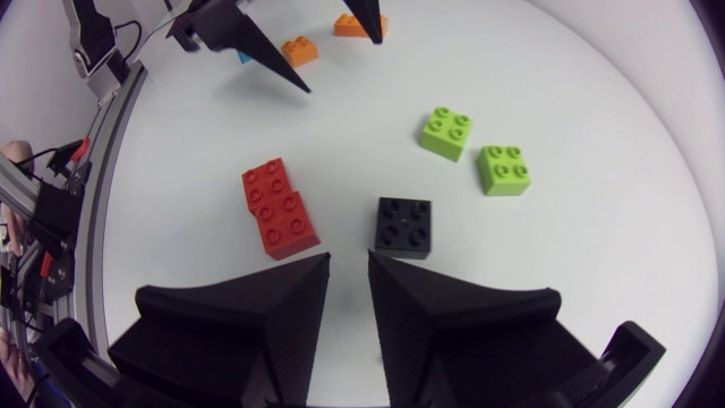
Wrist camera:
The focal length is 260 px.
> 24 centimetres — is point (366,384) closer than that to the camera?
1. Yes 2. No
1. Yes
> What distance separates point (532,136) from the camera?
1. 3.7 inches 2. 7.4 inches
2. 7.4 inches
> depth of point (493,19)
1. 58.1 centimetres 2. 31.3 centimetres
2. 31.3 centimetres
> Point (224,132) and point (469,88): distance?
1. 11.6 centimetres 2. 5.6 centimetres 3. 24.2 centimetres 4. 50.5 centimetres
3. 24.2 centimetres
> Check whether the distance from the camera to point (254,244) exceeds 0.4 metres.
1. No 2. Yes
1. No
